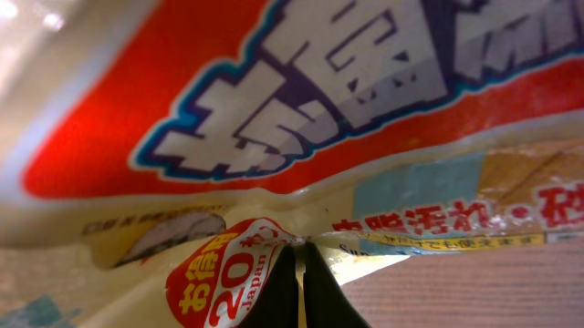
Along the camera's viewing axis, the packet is eight centimetres out.
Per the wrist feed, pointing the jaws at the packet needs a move up.
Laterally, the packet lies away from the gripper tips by two centimetres to the right.
